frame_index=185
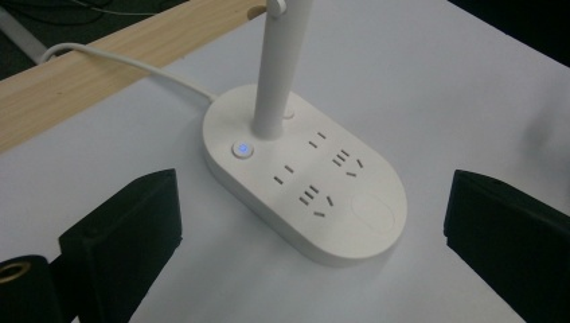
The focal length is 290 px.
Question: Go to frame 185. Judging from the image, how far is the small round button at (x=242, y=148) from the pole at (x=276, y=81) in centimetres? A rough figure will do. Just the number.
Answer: 6

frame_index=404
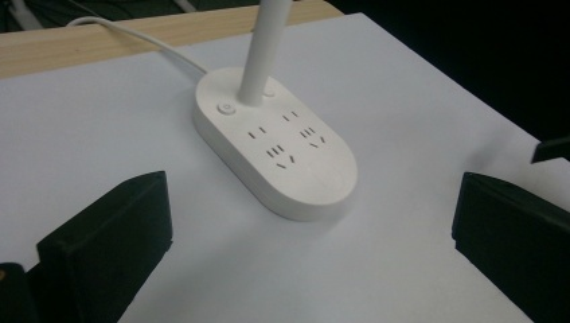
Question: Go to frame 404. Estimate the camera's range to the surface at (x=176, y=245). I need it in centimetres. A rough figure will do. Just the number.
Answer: 21

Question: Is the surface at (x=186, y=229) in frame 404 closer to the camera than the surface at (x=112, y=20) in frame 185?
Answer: yes

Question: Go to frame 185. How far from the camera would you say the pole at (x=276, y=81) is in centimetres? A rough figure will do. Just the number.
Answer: 18

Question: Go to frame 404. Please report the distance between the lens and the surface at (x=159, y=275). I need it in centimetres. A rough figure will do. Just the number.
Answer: 19

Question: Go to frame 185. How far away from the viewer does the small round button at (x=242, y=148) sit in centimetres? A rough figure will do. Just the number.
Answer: 22

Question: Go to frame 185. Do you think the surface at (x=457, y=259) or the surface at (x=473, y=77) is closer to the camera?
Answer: surface at (x=457, y=259)

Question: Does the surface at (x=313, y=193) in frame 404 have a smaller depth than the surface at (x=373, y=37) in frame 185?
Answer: yes

